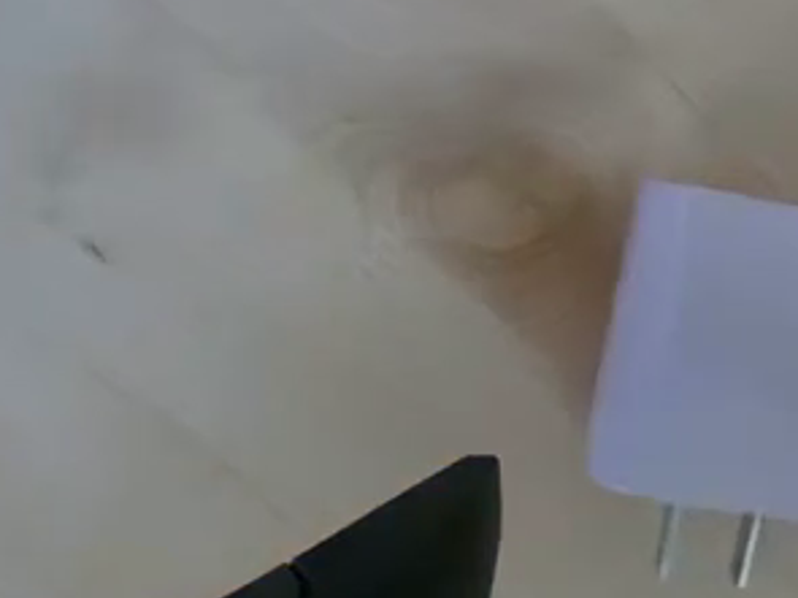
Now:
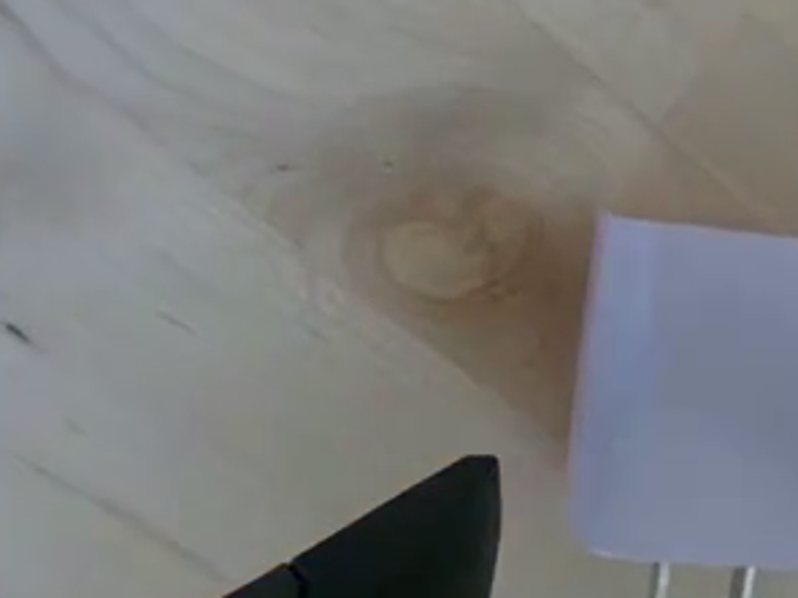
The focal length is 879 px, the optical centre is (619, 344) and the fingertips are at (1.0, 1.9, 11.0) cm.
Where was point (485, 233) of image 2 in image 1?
[534, 194]
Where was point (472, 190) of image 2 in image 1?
[524, 152]
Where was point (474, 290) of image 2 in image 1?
[520, 245]
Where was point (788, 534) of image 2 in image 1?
[794, 487]
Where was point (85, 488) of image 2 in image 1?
[145, 401]
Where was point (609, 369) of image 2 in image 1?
[639, 322]
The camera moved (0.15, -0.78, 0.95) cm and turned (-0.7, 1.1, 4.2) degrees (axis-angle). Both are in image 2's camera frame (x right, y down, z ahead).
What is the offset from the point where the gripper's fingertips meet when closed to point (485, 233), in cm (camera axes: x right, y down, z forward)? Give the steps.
Same point in image 1: (534, 194)
Lens distortion: small
Without the rotation = (534, 194) rotated by (0.7, -1.1, -4.2) degrees = (506, 190)
Parallax in y = 190 - 233 = -43 px
Pixels from centre = 190 - 344 = -154 px
Depth = (focal length * move down - pixels from centre * move ahead) / parallax = (879 * (-0.78) - (-154) * 0.95) / (-43) = (-685.62 - (-146.3)) / (-43) = -539.32 / (-43) = 12.5 cm
Right of the camera = (x - centre x) * depth / focal length = (485 - 619) * 12.5 / 879 = -1.9 cm
Down from the camera = (y - centre y) * depth / focal length = (233 - 344) * 12.5 / 879 = -1.6 cm
From the fingertips = (right, down, depth) - fingertips = (-1.9, -1.6, 12.5) - (1.0, 1.9, 11.0) = (-2.9, -3.5, 1.5) cm
Between the fingers? no
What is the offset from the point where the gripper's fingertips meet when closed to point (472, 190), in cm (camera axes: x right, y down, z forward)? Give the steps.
Same point in image 1: (524, 152)
Lens distortion: small
Without the rotation = (524, 152) rotated by (0.7, -1.1, -4.2) degrees = (492, 148)
Parallax in y = 148 - 190 = -42 px
Pixels from centre = 148 - 344 = -196 px
Depth = (focal length * move down - pixels from centre * move ahead) / parallax = (879 * (-0.78) - (-196) * 0.95) / (-42) = (-685.62 - (-186.2)) / (-42) = -499.42 / (-42) = 11.9 cm
Right of the camera = (x - centre x) * depth / focal length = (472 - 619) * 11.9 / 879 = -2.0 cm
Down from the camera = (y - centre y) * depth / focal length = (190 - 344) * 11.9 / 879 = -2.1 cm
From the fingertips = (right, down, depth) - fingertips = (-2.0, -2.1, 11.9) - (1.0, 1.9, 11.0) = (-3.0, -4.0, 0.9) cm
Between the fingers? no
